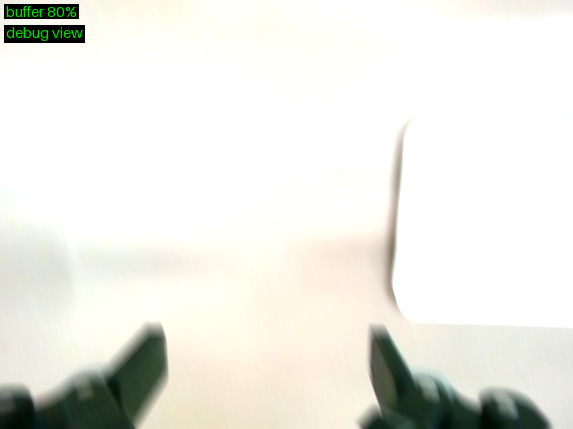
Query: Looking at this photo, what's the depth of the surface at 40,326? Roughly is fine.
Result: Approximately 42 centimetres.
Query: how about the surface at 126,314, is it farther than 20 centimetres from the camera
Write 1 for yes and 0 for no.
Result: 1
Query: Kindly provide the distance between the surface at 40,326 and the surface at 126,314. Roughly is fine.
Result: Approximately 11 centimetres.
